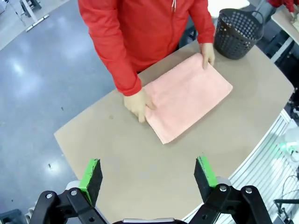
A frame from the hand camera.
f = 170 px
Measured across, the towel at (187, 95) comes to 24.7cm.
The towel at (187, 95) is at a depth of 70.9cm.
